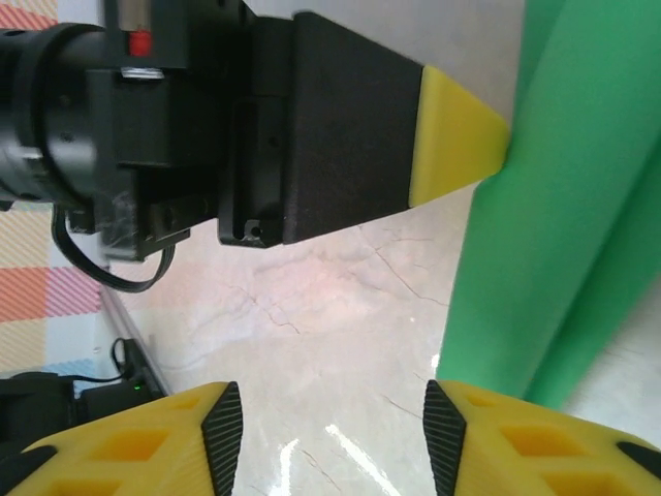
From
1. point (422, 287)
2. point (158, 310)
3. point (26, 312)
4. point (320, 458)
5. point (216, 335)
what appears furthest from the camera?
point (26, 312)

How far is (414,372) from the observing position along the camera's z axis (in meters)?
0.167

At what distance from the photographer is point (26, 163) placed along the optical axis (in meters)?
0.116

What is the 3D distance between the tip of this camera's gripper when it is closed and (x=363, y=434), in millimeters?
111

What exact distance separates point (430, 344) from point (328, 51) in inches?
4.48

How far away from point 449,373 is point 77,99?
151 mm

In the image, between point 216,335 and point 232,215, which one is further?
point 216,335

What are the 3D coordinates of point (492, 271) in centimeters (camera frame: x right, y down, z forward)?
(5.7, 0.7, 13.8)

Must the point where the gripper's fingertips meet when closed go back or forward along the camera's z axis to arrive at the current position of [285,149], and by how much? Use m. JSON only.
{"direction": "forward", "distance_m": 0.018}

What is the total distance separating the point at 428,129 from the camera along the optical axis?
4.00 inches

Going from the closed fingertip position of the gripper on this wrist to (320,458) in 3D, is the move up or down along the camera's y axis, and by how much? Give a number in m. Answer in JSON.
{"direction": "down", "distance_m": 0.076}

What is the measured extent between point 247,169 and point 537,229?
89 mm

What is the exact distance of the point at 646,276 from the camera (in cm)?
10.5

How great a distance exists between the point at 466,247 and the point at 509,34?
0.074 m

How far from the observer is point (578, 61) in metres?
0.113

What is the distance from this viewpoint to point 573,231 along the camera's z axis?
0.115 m

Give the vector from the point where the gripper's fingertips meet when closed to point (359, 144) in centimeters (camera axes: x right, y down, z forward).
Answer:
(0.7, -6.2, 1.1)

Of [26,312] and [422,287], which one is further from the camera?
[26,312]

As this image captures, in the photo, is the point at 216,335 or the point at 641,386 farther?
the point at 216,335

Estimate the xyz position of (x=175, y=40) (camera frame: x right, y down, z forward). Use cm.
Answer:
(-3.1, -4.3, 8.3)

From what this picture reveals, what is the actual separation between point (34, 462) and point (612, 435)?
0.295ft

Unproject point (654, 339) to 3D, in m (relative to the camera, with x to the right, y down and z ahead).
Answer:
(0.086, 0.024, 0.106)

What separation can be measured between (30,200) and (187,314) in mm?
246

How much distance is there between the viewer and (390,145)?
0.103 metres

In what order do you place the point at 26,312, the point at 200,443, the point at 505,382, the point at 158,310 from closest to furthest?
1. the point at 200,443
2. the point at 505,382
3. the point at 158,310
4. the point at 26,312

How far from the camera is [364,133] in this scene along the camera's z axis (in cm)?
10.3

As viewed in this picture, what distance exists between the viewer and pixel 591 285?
0.115 metres
